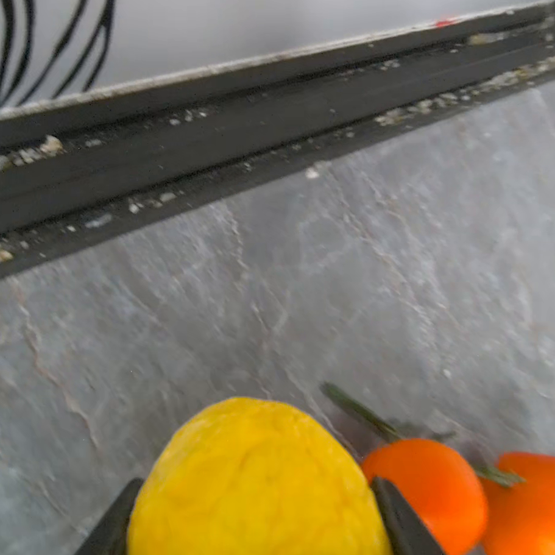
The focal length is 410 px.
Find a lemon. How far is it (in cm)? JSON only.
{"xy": [254, 530], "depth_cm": 6.6}
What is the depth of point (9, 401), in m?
0.114
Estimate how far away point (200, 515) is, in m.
0.068
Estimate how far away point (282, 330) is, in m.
0.150
